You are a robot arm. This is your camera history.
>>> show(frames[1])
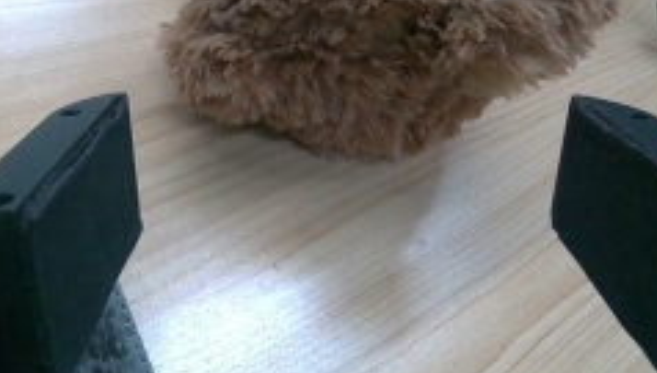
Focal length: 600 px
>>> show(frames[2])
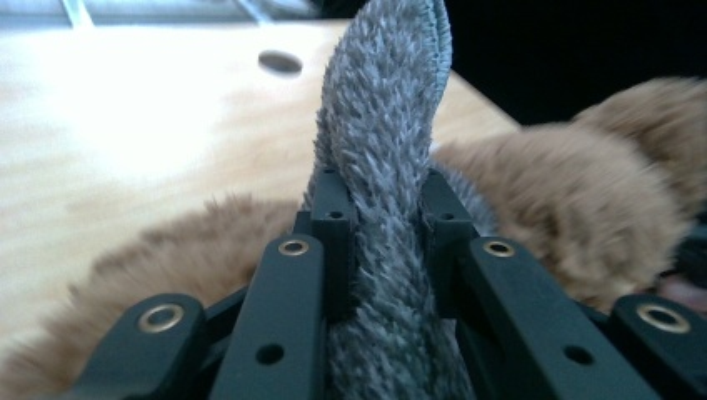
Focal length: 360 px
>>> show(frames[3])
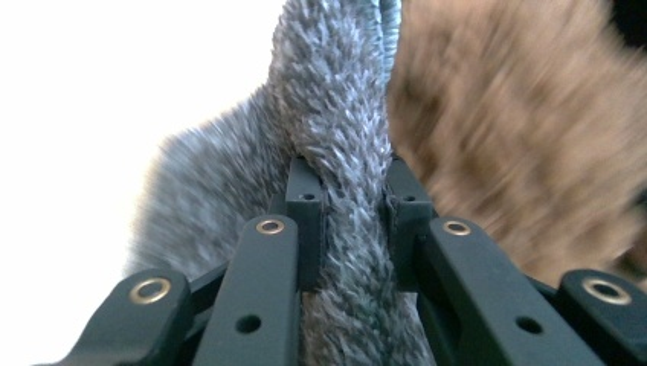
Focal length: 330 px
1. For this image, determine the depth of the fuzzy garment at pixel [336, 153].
It's 9.2 cm away.
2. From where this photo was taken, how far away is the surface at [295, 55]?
Somewhere near 10.1 cm.
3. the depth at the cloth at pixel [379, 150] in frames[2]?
Maybe 9.4 cm.
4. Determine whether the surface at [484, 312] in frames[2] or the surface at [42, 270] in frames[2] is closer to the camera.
Pretty sure it's the surface at [484, 312] in frames[2].
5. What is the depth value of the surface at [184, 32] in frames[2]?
39.3 cm or so.
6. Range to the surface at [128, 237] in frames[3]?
About 13.2 cm.
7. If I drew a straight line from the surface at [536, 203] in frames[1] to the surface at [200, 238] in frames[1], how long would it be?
My estimate is 13.8 cm.
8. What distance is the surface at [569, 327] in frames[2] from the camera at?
The surface at [569, 327] in frames[2] sits about 5.3 cm away.
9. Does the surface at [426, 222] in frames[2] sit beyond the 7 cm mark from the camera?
Yes.
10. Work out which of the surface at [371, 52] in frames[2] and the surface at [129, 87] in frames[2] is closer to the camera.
The surface at [371, 52] in frames[2], I think.
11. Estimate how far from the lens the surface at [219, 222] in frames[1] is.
I'd estimate 20.4 cm.
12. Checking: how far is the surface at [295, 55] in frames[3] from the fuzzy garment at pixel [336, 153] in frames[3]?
About 3.4 cm, straight-line.
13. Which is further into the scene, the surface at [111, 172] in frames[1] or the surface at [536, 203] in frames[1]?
The surface at [536, 203] in frames[1] is deeper.
